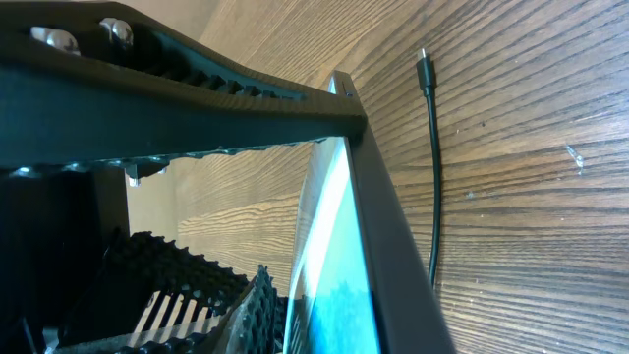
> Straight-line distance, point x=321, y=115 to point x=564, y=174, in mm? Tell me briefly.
Point x=564, y=174 lies at a distance from point x=321, y=115 of about 159 mm.
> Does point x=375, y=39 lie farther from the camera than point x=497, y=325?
Yes
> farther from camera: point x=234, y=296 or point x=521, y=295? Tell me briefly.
Checking point x=234, y=296 against point x=521, y=295, the farther from the camera turns out to be point x=521, y=295.
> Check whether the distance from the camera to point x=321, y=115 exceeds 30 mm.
Yes
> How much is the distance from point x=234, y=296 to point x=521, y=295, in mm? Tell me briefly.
Measured point to point, point x=234, y=296 and point x=521, y=295 are 160 mm apart.
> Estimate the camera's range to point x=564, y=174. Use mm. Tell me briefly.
Point x=564, y=174 is at a depth of 162 mm.
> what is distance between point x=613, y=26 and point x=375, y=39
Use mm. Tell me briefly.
The vector from point x=613, y=26 to point x=375, y=39 has a length of 154 mm.
